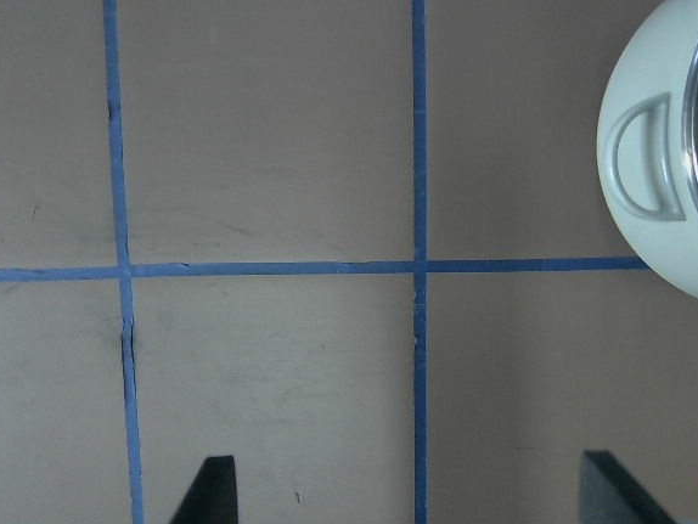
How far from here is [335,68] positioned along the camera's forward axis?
0.429 metres

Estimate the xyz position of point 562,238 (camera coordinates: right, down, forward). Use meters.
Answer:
(0.166, -0.018, 0.434)

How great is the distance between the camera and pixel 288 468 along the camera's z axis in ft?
1.525

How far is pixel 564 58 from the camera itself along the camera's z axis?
0.421 meters

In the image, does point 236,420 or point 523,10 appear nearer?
point 523,10

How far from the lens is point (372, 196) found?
0.438 metres

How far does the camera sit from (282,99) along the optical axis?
434 millimetres

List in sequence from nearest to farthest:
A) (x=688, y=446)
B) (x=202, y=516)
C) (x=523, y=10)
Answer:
(x=202, y=516) < (x=523, y=10) < (x=688, y=446)

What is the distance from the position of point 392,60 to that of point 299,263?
0.563 ft

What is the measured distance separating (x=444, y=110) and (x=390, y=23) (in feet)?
0.250

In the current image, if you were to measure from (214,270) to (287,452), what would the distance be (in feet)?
0.528

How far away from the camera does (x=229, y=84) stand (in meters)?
0.434

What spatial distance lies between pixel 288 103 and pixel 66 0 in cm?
18.8

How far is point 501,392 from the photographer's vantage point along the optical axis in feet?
1.474

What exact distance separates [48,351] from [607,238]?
45.7 centimetres

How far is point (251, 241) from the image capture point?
44.6cm

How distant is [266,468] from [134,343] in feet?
0.489

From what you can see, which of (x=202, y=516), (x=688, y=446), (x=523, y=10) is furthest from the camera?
(x=688, y=446)

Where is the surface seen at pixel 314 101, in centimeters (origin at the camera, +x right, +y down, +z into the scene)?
(-2.7, -12.3, 43.3)

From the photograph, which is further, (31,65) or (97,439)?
(97,439)

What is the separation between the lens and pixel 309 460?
1.519ft

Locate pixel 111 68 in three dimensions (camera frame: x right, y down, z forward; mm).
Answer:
(-184, -149, 438)
